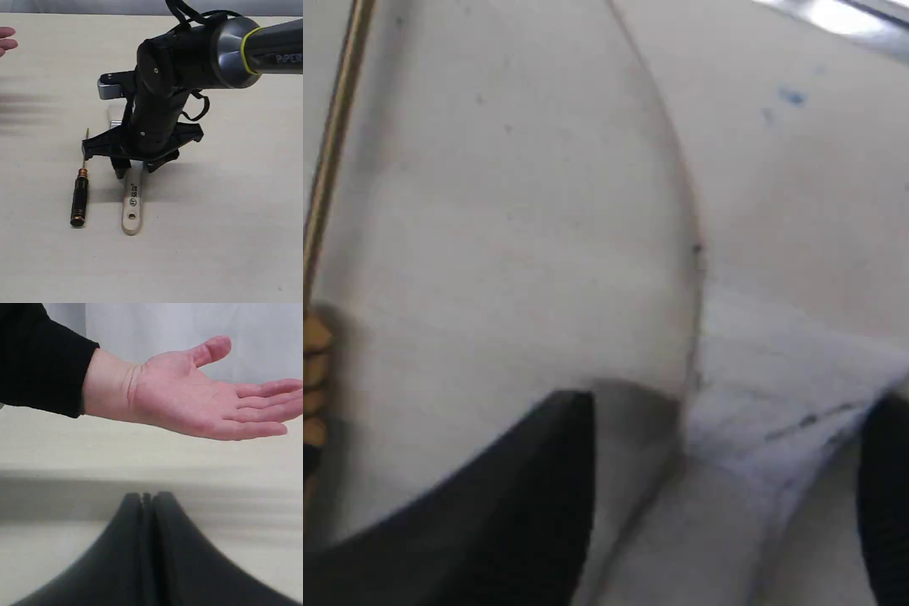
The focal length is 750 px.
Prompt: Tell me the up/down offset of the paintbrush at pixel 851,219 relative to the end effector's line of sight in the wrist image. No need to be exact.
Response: up by 4 cm

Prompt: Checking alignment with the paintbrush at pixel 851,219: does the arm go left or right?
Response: right

